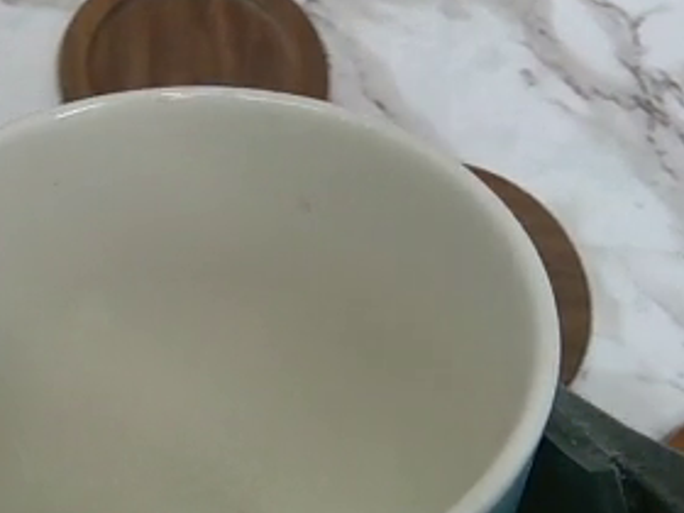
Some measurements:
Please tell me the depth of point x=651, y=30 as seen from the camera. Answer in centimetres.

The camera is 36.4 cm from point x=651, y=30.

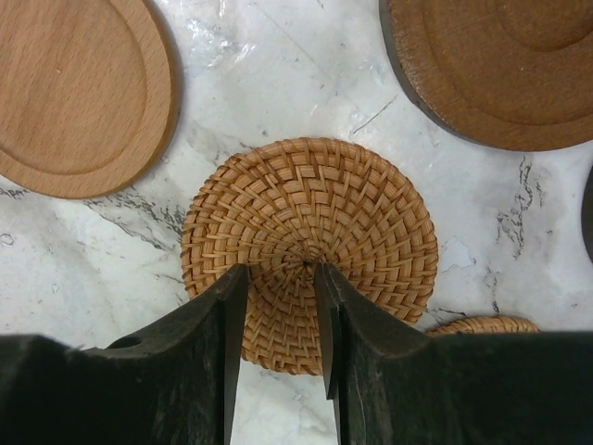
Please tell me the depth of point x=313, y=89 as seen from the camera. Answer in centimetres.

The camera is 13.6 cm from point x=313, y=89.

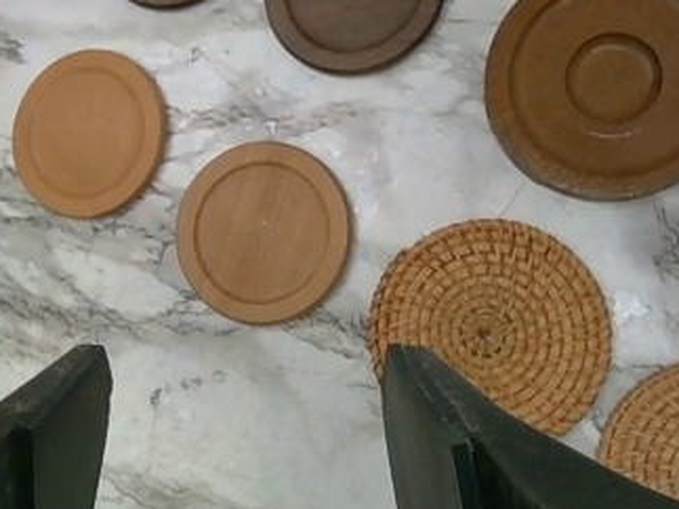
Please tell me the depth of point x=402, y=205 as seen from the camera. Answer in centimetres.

The camera is 39.8 cm from point x=402, y=205.

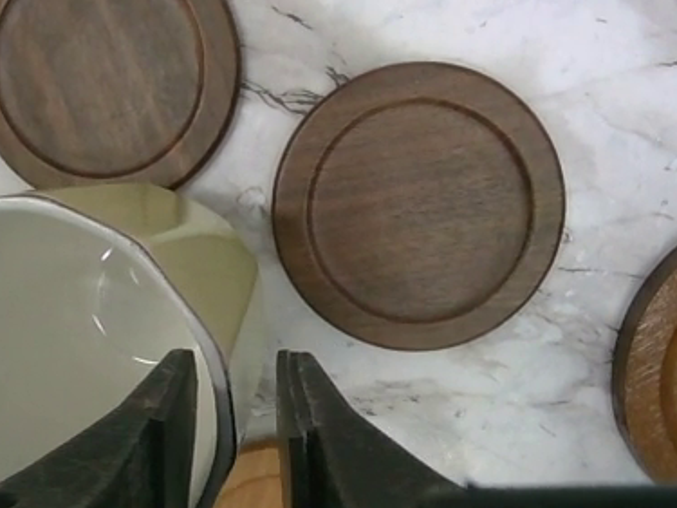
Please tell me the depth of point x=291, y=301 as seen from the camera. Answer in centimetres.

The camera is 23.6 cm from point x=291, y=301.

